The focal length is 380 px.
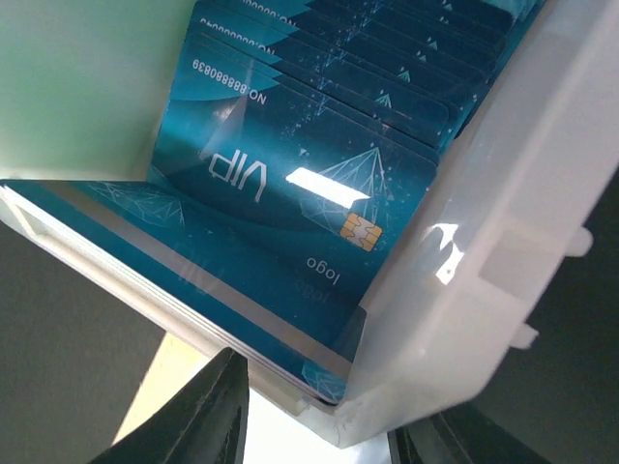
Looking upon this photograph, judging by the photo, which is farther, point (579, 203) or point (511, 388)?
point (511, 388)

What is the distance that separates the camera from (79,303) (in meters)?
0.146

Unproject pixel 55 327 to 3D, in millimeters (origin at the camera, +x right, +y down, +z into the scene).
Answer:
(-99, 37, 148)

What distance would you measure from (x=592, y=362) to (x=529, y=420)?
0.085 ft

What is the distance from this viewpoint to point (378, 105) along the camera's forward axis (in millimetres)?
108

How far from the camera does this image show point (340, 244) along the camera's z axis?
0.366 feet

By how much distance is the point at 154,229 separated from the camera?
10.4cm

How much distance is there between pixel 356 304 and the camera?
0.359 feet

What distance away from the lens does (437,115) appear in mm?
104

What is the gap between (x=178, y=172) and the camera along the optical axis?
0.126m

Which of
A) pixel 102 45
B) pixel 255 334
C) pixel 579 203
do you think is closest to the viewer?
pixel 579 203

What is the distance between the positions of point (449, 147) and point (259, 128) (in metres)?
0.056

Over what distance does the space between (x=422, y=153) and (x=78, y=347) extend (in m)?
0.144

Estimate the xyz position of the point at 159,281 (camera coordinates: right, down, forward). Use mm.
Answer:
(-34, 11, 87)

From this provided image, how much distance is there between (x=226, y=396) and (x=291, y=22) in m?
0.105

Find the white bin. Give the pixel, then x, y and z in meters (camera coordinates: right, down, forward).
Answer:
(503, 251), at (0.024, 0.002, 0.046)

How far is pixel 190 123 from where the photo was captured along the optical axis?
0.124 meters
